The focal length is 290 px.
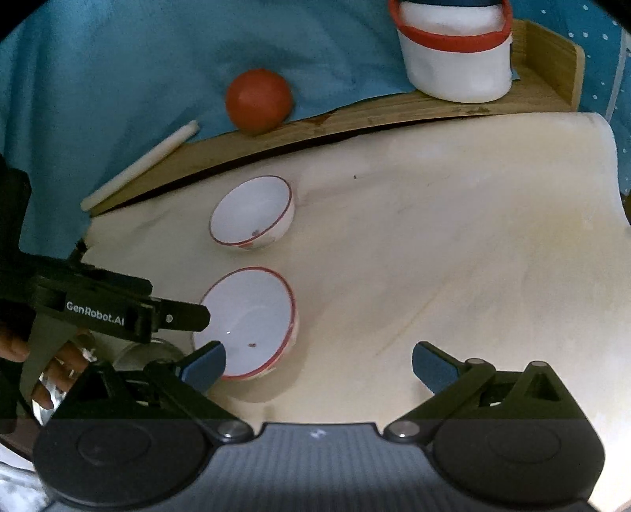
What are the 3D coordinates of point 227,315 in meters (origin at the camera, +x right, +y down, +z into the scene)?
(-0.072, 0.032, 0.221)

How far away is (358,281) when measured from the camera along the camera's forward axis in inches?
8.86

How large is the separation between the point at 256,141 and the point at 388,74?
15.3 cm

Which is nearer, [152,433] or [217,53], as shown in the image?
[152,433]

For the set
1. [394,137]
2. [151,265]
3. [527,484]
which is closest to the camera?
[527,484]

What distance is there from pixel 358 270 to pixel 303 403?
0.356ft

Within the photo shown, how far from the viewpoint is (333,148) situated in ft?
0.973

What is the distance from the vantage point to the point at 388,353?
19.0 centimetres

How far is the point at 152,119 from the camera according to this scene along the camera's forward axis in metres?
0.299

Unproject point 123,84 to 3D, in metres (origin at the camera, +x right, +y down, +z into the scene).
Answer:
(-0.246, -0.238, 0.247)

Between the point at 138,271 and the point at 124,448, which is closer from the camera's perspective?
the point at 124,448

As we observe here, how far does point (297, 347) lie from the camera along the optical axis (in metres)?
0.212

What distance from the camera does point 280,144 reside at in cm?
26.8

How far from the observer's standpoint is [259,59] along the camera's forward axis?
0.238 m

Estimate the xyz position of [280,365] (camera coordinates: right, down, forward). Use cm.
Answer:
(-2.9, 6.7, 20.8)

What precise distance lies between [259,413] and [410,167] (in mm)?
252

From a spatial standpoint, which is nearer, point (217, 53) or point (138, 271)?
point (217, 53)

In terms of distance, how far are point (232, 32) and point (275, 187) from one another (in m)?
0.174

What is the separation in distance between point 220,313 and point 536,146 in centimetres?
31.3

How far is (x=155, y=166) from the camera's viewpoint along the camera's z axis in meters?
0.323

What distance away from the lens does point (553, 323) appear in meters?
0.157

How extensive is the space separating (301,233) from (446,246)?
12.7 cm

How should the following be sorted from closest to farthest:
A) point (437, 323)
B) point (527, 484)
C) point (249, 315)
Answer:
1. point (527, 484)
2. point (437, 323)
3. point (249, 315)
